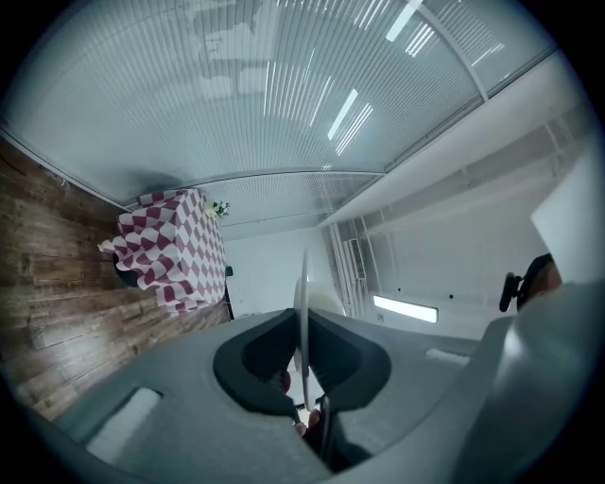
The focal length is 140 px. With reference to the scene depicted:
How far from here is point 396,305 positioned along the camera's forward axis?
1.815m

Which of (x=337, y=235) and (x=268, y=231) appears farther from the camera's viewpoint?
(x=337, y=235)

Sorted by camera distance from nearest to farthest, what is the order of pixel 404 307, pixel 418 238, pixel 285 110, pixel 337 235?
pixel 285 110 < pixel 404 307 < pixel 418 238 < pixel 337 235

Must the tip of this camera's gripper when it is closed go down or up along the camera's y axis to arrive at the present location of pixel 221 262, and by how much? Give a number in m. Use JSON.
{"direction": "down", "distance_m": 0.129}

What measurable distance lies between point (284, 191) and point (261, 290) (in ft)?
8.152

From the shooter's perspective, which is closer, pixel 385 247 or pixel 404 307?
pixel 404 307

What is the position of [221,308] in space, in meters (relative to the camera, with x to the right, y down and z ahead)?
(-1.581, 1.348, 2.491)

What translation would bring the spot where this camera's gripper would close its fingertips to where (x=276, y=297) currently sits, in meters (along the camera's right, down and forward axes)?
(-0.569, 1.243, 3.044)

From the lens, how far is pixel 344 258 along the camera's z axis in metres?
3.190

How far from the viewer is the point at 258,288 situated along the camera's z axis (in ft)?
10.076

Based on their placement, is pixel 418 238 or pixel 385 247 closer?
pixel 418 238

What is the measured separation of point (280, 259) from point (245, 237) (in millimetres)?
926

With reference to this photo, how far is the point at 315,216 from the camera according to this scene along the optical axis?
2589 millimetres

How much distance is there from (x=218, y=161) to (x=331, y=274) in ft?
11.215

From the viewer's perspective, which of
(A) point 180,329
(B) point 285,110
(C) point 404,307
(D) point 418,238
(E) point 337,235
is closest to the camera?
(B) point 285,110

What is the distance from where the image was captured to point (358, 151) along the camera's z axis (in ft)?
3.014

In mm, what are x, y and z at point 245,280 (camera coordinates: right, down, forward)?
(-1241, 872, 3020)

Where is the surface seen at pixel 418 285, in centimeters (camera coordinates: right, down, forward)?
(209.7, 77.9, 206.7)

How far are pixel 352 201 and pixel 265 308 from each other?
2.858m

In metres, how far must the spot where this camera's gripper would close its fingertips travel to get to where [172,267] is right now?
0.752

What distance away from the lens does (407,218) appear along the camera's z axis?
2.135 m

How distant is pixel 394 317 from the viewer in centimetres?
242.3

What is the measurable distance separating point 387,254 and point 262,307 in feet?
9.740

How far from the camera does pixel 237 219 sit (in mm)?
1782

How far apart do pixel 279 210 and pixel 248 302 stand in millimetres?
2331

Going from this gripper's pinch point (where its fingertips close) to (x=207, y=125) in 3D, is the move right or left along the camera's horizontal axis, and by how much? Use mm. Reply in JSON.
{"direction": "left", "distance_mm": 437}

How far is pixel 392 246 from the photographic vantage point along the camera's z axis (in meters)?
2.541
